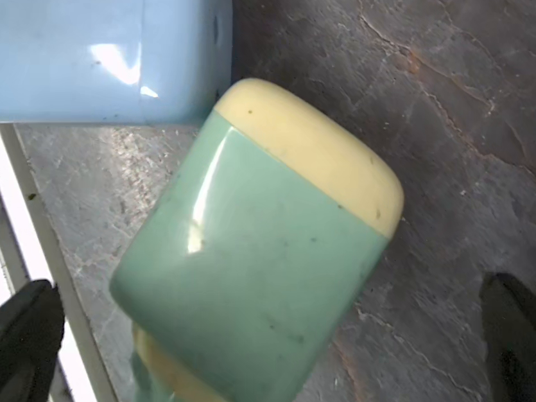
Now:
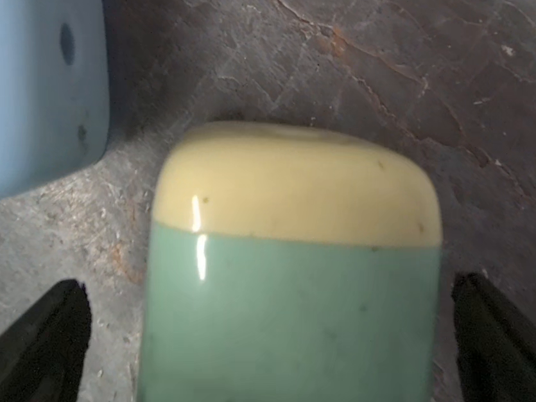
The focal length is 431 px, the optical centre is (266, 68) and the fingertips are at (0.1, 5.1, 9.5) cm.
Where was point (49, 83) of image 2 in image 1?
[206, 54]
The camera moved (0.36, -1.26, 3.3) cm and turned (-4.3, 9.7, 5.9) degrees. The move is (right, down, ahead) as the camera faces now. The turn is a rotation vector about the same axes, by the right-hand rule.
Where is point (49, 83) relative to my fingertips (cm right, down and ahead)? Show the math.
In image 1: (206, 54)
Lens distortion: small
Corrected for the turn = (206, 54) rotated by (4.3, -9.7, -5.9) degrees = (126, 31)
Shift in x = 126 − 49 = 77 px
Pixels from centre = 126 − 266 = -140 px
Depth = (focal length × move right − pixels from centre × move ahead) ÷ shift = (431 × 0.36 − (-140) × 3.3) ÷ 77 = (155.16 − (-462)) ÷ 77 = 617.16 ÷ 77 = 8.0 cm
Right of the camera = (x − centre x) × depth ÷ focal length = (49 − 266) × 8.0 ÷ 431 = -4.0 cm
Down from the camera = (y − centre y) × depth ÷ focal length = (83 − 68) × 8.0 ÷ 431 = 0.3 cm
Offset = (right, down, depth) − fingertips = (-4.0, 0.3, 8.0) − (0.1, 5.1, 9.5) = (-4.1, -4.8, -1.5) cm
Between the fingers? no
